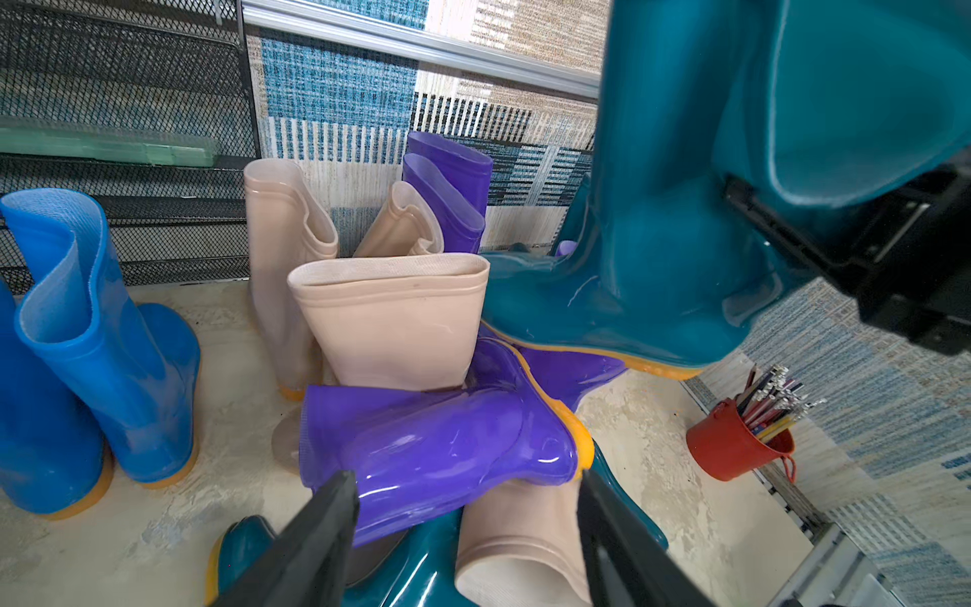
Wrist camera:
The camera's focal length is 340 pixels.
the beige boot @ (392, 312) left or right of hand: left
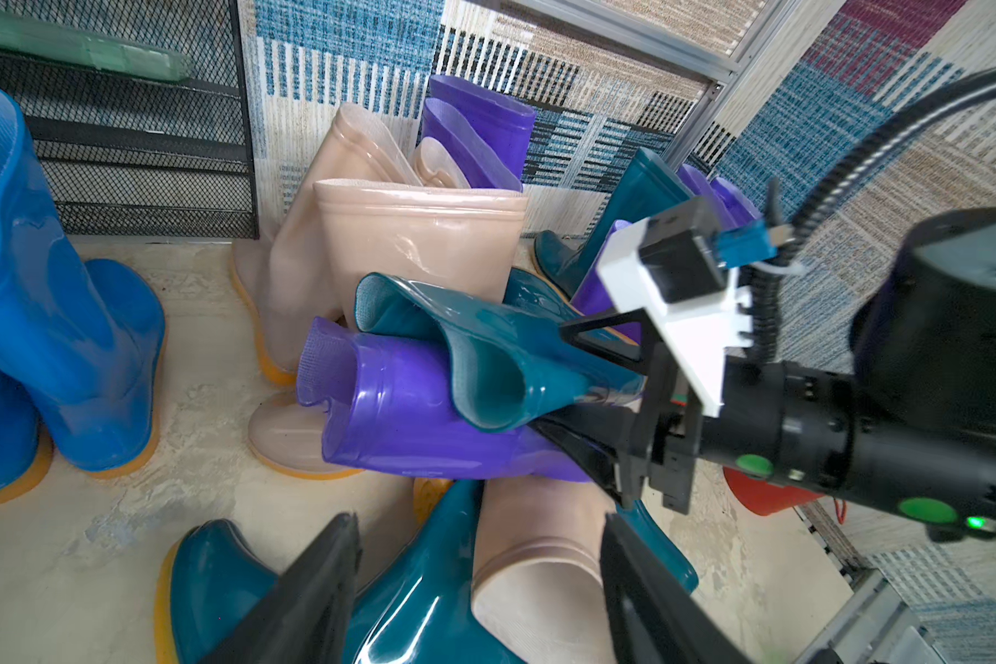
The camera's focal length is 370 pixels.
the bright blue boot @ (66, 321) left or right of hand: left
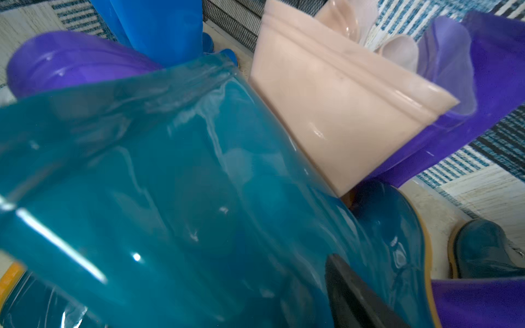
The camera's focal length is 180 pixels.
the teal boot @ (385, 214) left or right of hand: right
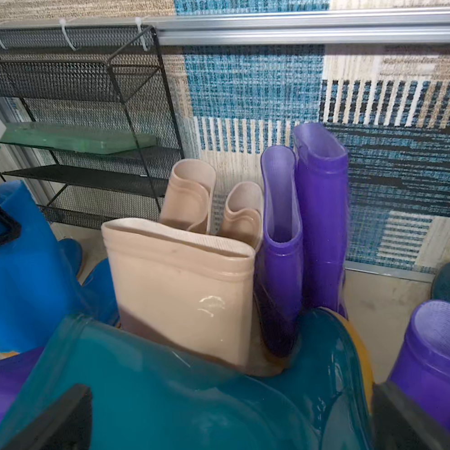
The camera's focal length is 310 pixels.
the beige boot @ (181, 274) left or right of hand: left
